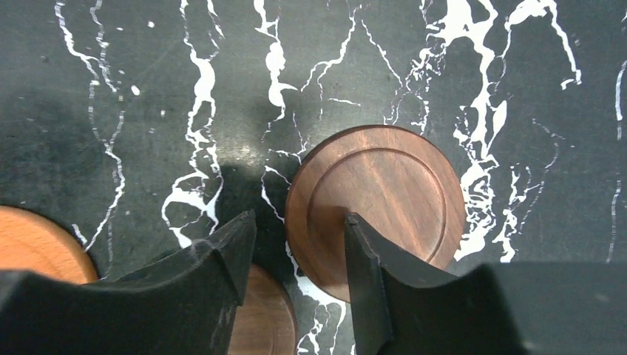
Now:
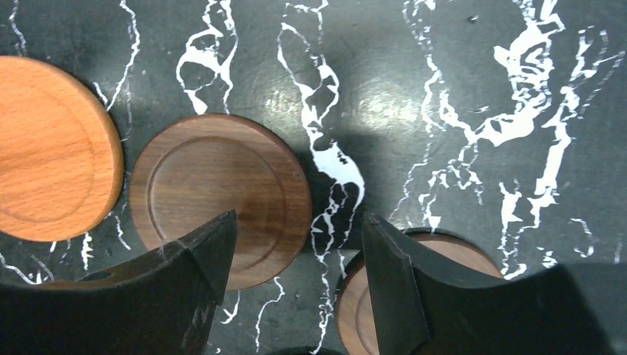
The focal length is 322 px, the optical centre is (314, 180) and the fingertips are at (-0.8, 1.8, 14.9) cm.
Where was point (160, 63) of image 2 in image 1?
[145, 203]
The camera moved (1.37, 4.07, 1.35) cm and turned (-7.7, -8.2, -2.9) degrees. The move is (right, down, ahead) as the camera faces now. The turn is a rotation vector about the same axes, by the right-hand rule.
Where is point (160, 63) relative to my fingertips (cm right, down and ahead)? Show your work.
In image 1: (145, 203)
Lens distortion: small
Corrected for the turn = (145, 203) rotated by (7.7, 8.2, 2.9) degrees = (200, 153)
Shift in y = 153 - 63 = 90 px
Pixels from centre = 153 - 180 = -27 px
Depth = (focal length · move down - pixels from centre · move ahead) / shift = (322 · 4.07 - (-27) · 1.35) / 90 = (1310.54 - (-36.45)) / 90 = 1346.99 / 90 = 15.0 cm
Right of the camera = (x - centre x) · depth / focal length = (160 - 314) · 15.0 / 322 = -7.2 cm
Down from the camera = (y - centre y) · depth / focal length = (63 - 180) · 15.0 / 322 = -5.5 cm
From the fingertips = (right, down, depth) - fingertips = (-7.2, -5.5, 15.0) - (-0.8, 1.8, 14.9) = (-6.4, -7.3, 0.1) cm
Is that point where the fingertips would close? no
